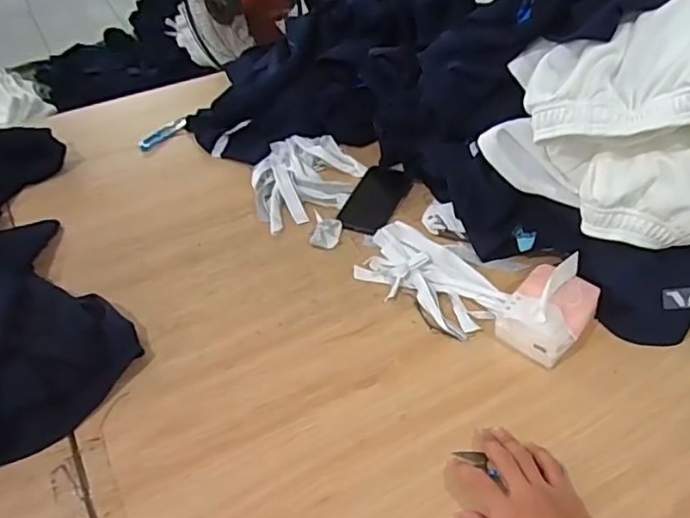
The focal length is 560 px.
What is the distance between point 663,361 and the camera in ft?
2.146

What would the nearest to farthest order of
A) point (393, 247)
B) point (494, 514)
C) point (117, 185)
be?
point (494, 514), point (393, 247), point (117, 185)

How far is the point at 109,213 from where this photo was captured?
0.990 metres

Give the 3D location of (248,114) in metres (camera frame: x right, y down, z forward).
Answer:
(-0.168, -0.255, 1.111)

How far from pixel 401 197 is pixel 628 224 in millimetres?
399

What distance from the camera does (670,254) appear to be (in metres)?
0.677

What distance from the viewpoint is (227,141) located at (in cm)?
109.0

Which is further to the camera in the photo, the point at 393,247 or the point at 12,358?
the point at 393,247

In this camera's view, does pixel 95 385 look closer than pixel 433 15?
Yes

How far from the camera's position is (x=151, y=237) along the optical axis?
936 millimetres

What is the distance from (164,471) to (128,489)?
40 millimetres

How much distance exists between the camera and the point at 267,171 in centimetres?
99.6

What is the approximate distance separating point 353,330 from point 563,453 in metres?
0.311

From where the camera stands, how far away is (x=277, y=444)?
2.059 feet

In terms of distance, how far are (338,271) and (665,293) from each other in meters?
0.450

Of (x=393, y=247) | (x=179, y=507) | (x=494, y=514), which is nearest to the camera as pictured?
(x=494, y=514)

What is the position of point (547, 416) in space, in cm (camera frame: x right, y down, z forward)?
(24.2, 18.7, 62.4)

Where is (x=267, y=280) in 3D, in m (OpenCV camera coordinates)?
(-0.108, 0.035, 0.838)

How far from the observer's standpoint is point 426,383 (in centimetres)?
67.6

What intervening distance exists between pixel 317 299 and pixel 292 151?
32.9cm

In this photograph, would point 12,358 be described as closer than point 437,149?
Yes

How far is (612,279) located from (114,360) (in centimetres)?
64.4

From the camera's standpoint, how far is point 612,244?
0.700 meters
